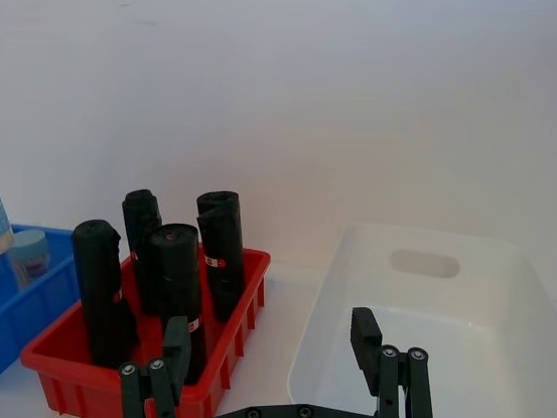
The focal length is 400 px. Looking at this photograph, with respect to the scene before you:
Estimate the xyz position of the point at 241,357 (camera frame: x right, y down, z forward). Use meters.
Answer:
(-0.042, 0.166, 0.446)

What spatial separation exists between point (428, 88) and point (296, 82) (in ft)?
0.537

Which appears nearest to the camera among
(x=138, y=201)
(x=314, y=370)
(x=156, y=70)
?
(x=314, y=370)

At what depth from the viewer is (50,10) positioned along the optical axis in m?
0.559

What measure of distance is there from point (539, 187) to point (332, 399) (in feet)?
1.182

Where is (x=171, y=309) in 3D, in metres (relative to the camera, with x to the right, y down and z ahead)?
(-0.098, 0.093, 0.362)

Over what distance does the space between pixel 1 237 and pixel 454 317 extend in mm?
474

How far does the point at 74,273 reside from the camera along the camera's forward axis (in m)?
0.501

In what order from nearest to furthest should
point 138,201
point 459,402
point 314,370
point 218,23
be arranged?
point 314,370 → point 459,402 → point 138,201 → point 218,23

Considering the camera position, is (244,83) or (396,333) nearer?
(396,333)

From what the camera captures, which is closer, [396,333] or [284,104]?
[396,333]

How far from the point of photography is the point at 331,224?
58.6 centimetres

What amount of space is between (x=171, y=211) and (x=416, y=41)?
1.413 feet

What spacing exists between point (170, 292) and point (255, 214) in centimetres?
27.2

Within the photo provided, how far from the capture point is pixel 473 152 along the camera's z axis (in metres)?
0.503

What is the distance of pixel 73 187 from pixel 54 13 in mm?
277

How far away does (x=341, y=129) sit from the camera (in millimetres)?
530

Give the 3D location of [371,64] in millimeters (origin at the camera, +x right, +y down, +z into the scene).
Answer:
(114, -179, 491)

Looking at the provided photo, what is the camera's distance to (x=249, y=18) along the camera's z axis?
1.652 ft

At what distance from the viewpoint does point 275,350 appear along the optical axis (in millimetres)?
457

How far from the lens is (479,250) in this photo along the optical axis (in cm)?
46.1

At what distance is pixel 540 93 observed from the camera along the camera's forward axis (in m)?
0.462

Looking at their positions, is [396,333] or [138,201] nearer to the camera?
[138,201]
